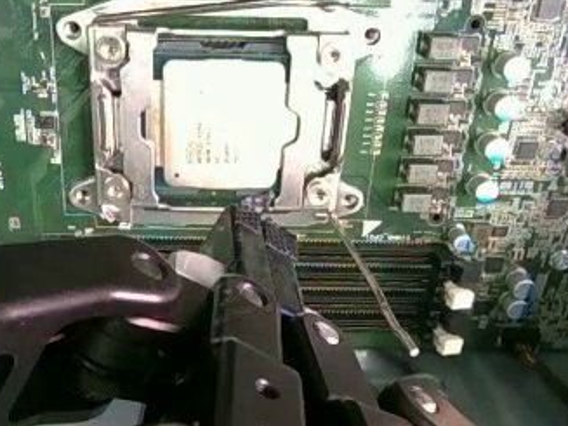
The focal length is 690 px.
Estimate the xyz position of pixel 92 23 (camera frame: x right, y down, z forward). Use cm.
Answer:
(-5.9, -5.8, 21.1)

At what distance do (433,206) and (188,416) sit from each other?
0.561ft

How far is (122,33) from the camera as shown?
0.213 m

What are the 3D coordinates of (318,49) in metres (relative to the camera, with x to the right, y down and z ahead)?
(0.010, -0.050, 0.222)

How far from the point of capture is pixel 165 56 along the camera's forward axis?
216 mm

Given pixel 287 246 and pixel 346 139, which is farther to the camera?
pixel 346 139

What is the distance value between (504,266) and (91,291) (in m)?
0.201

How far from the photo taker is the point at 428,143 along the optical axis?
237 millimetres

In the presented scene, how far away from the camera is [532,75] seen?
23.9 centimetres

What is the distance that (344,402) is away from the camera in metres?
0.106

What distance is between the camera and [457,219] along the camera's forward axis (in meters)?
0.257

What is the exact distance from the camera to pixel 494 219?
259 mm

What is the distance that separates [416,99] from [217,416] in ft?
0.561

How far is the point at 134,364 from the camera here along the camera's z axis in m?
0.110

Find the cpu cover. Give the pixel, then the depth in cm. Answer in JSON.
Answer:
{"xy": [134, 134], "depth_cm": 22.3}

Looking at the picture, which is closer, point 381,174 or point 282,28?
point 282,28

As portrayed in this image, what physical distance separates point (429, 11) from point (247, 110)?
6.3 cm

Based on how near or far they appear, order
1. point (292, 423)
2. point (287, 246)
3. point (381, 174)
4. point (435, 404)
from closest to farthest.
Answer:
point (292, 423), point (435, 404), point (287, 246), point (381, 174)
